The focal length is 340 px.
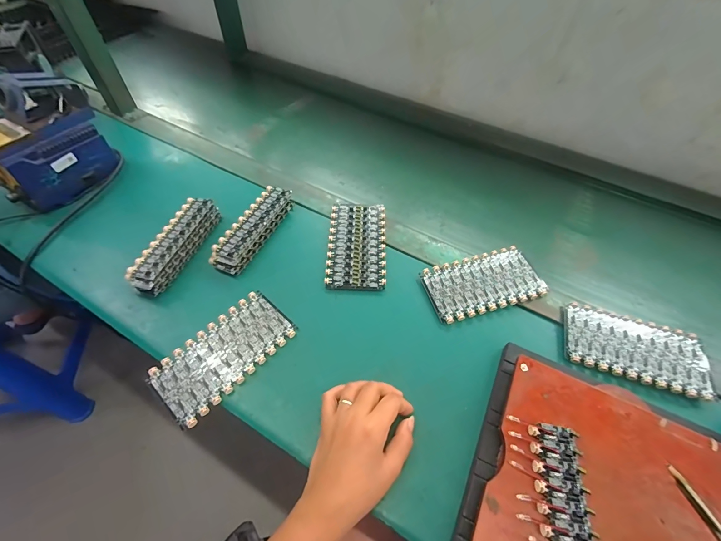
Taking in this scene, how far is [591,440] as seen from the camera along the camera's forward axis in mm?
336

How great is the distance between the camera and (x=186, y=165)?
2.054 ft

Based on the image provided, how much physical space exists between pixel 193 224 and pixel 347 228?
9.07 inches

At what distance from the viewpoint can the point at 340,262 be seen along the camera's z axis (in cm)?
49.6

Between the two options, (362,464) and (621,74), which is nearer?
(362,464)

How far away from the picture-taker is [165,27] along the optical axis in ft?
3.288

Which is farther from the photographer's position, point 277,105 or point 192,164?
point 277,105

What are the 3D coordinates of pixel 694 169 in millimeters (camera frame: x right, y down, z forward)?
(645, -195, 649)

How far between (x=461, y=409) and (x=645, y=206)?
53.1 centimetres

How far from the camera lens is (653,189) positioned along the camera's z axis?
2.104ft

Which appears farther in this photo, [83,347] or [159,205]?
[83,347]

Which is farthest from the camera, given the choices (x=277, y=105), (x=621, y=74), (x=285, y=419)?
(x=277, y=105)

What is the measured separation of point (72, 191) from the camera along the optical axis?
1.817 feet

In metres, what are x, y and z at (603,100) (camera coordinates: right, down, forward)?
(0.466, -0.327, 0.645)

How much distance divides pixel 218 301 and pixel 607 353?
0.507 m

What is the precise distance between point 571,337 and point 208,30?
127.5 centimetres

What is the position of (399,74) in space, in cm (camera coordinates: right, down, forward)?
(9.4, -47.3, 81.0)

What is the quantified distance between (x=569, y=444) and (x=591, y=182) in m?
0.512

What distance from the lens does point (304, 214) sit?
0.555m

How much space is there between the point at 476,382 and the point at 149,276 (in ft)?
1.440

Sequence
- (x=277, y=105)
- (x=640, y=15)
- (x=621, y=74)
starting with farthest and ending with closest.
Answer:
(x=277, y=105), (x=621, y=74), (x=640, y=15)

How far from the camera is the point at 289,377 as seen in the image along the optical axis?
406 millimetres

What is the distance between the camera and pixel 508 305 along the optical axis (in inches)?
18.20
